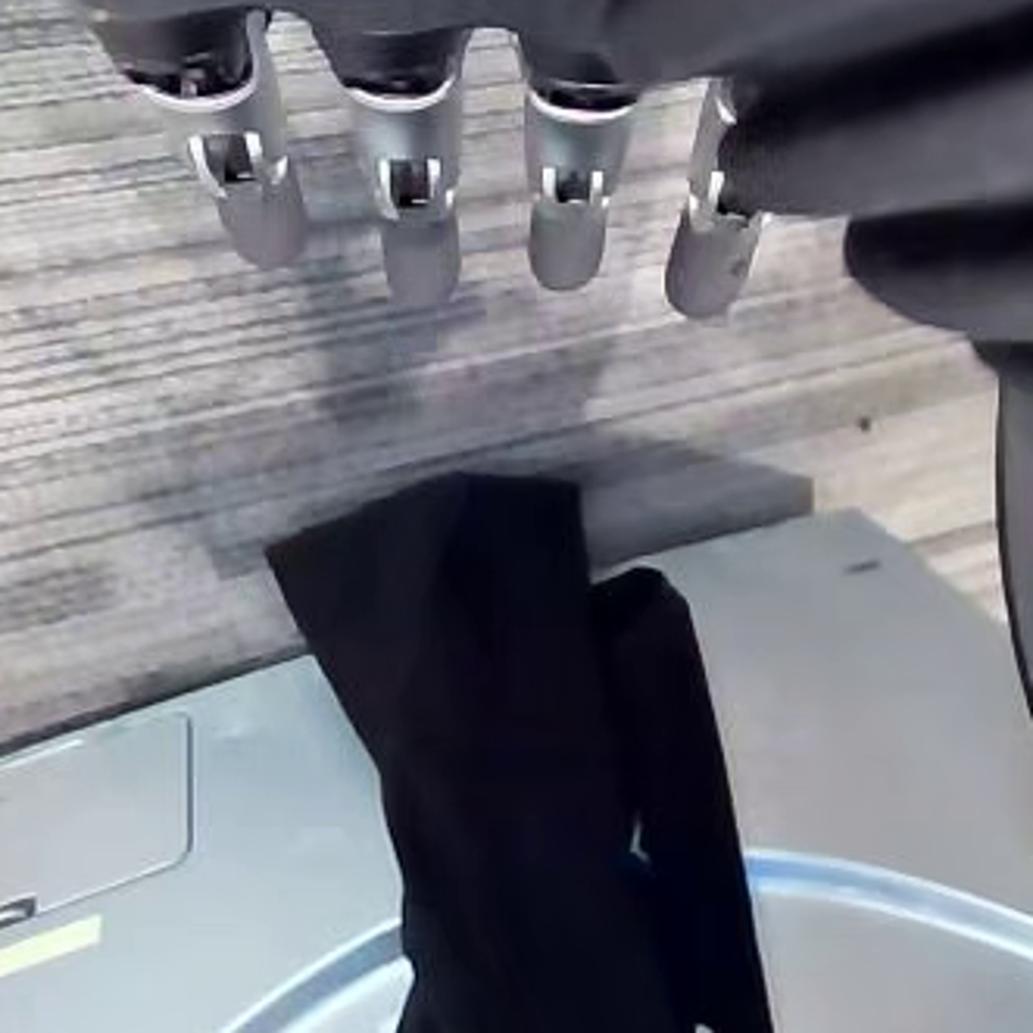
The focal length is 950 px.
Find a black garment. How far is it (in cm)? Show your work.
Pixel: (500, 803)
Endpoints: (392, 832), (723, 768)
Size in pixels = sqrt((723 - 392)**2 + (832 - 768)**2) = 337 px
True size ~ 12.8 cm
Distance from the camera = focal length * true size / size in pixels = 950 * 12.8 / 337 = 36.1 cm
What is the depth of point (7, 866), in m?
0.383
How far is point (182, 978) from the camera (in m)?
0.329
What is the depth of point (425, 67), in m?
0.125
